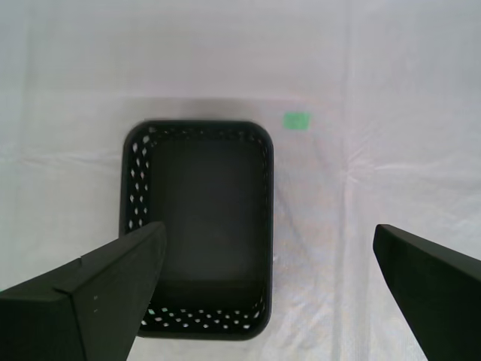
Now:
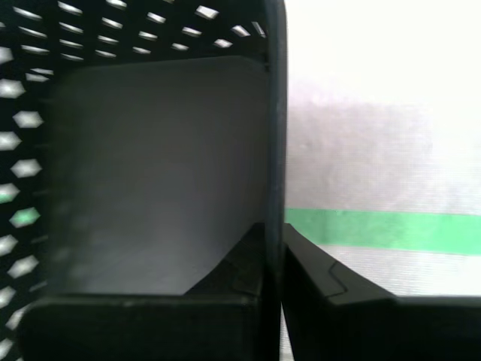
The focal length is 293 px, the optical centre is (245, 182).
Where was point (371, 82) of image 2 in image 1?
[108, 231]
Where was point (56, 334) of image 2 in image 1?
on the gripper
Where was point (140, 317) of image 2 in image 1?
on the gripper
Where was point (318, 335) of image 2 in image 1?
on the gripper
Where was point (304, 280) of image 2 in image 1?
on the gripper
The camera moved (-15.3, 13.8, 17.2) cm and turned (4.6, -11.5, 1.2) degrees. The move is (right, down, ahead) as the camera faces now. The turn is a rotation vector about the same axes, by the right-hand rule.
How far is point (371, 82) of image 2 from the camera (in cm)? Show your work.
In image 1: (108, 231)
Lens distortion: small
With the camera's turn undone = (108, 231) rotated by (-4.6, 11.5, -1.2) degrees = (174, 254)
Disparity in x = 174 - 371 = -197 px
Pixels from centre = 174 - 245 = -71 px
Depth = (focal length * move right - pixels from centre * move ahead) / disparity = (293 * (-15.3) - (-71) * 17.2) / (-197) = (-4482.9 - (-1221.2)) / (-197) = -3261.7 / (-197) = 16.6 cm
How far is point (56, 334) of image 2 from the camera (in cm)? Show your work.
In image 1: it moves with the camera, so can't triangulate
Estimated depth ≈ 3.6 cm
